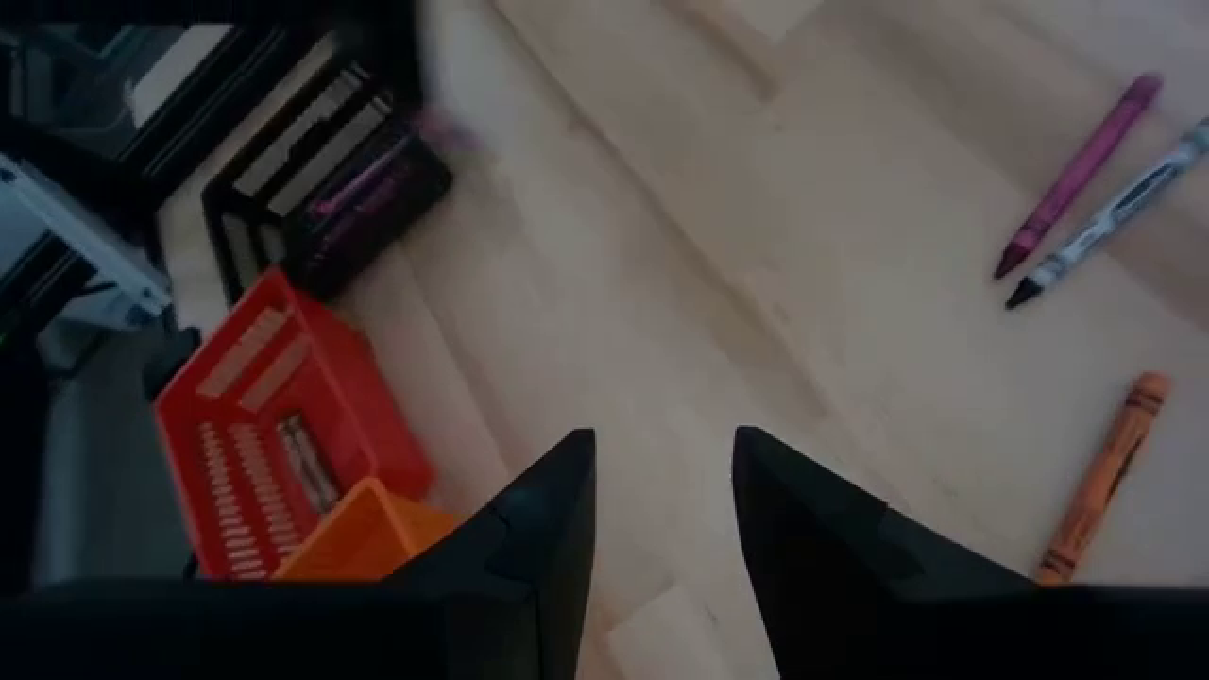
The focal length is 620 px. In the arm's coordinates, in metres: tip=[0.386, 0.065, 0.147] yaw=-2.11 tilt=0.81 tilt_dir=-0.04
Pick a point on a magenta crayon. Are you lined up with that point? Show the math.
Magenta crayon: pixel (1098, 150)
Going straight down, the gripper lands at: (815, 506)
Gap right in the picture ≈ 0.118 m
Gap up in the picture ≈ 0.126 m
Picture right, in the arm's axes = (cos(yaw), sin(yaw)) = (cos(-2.11), sin(-2.11)) = (-0.513, -0.858)
Picture up, in the arm's axes = (-sin(yaw), cos(yaw)) = (0.858, -0.513)
Move = gap right × picture right + gap up × picture up = 0.118 × (-0.513, -0.858) + 0.126 × (0.858, -0.513) = (0.048, -0.166) m
New position = tip + move = (0.386, 0.065) + (0.048, -0.166) = (0.434, -0.101) m
Length of the move = √(0.048² + (-0.166)²) = 0.173 m
Lined up (within 0.02 m)? 0.173 ≥ 0.02, so no
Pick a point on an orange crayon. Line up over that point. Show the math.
Orange crayon: pixel (1143, 403)
Going straight down, the gripper lands at: (815, 506)
Gap right in the picture ≈ 0.110 m
Gap up in the picture ≈ 0.030 m
Picture right, in the arm's axes = (cos(yaw), sin(yaw)) = (cos(-2.11), sin(-2.11)) = (-0.513, -0.858)
Picture up, in the arm's axes = (-sin(yaw), cos(yaw)) = (0.858, -0.513)
Move = gap right × picture right + gap up × picture up = 0.110 × (-0.513, -0.858) + 0.030 × (0.858, -0.513) = (-0.031, -0.110) m
New position = tip + move = (0.386, 0.065) + (-0.031, -0.110) = (0.355, -0.045) m
Length of the move = √((-0.031)² + (-0.110)²) = 0.114 m
Lined up to begin with (within 0.02 m)? 0.114 ≥ 0.02, so no
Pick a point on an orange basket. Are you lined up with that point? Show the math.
Orange basket: pixel (374, 527)
Going straight down, the gripper lands at: (815, 506)
Gap right in the picture ≈ -0.188 m
Gap up in the picture ≈ -0.007 m
Picture right, in the arm's axes = (cos(yaw), sin(yaw)) = (cos(-2.11), sin(-2.11)) = (-0.513, -0.858)
Picture up, in the arm's axes = (-sin(yaw), cos(yaw)) = (0.858, -0.513)
Move = gap right × picture right + gap up × picture up = -0.188 × (-0.513, -0.858) + (-0.007) × (0.858, -0.513) = (0.090, 0.165) m
New position = tip + move = (0.386, 0.065) + (0.090, 0.165) = (0.476, 0.230) m
Length of the move = √(0.090² + 0.165²) = 0.188 m
Lined up (within 0.02 m)? 0.188 ≥ 0.02, so no
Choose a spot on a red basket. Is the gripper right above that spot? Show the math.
Red basket: pixel (284, 365)
Going straight down, the gripper lands at: (815, 506)
Gap right in the picture ≈ -0.298 m
Gap up in the picture ≈ 0.091 m
Picture right, in the arm's axes = (cos(yaw), sin(yaw)) = (cos(-2.11), sin(-2.11)) = (-0.513, -0.858)
Picture up, in the arm's axes = (-sin(yaw), cos(yaw)) = (0.858, -0.513)
Move = gap right × picture right + gap up × picture up = -0.298 × (-0.513, -0.858) + 0.091 × (0.858, -0.513) = (0.231, 0.209) m
New position = tip + move = (0.386, 0.065) + (0.231, 0.209) = (0.617, 0.274) m
Length of the move = √(0.231² + 0.209²) = 0.312 m
Lined up (within 0.02 m)? 0.312 ≥ 0.02, so no
